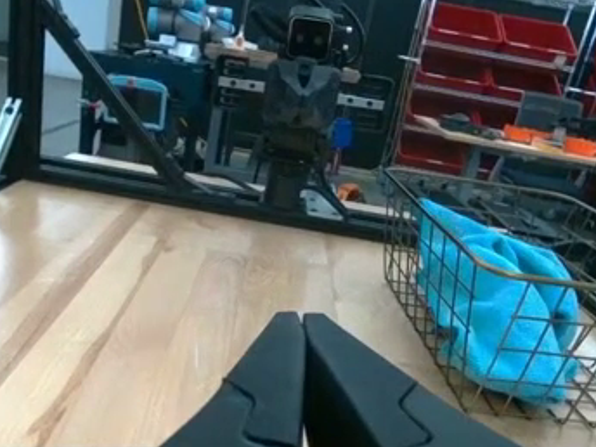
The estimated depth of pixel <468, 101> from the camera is 3.901m.
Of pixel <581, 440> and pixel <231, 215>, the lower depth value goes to pixel <581, 440>.
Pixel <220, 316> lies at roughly 0.488m from the camera.
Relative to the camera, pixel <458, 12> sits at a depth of 3.927m.
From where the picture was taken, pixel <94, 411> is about 0.341m away.
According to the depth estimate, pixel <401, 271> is 0.678m from the camera.
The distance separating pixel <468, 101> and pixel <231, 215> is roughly 3.477m.
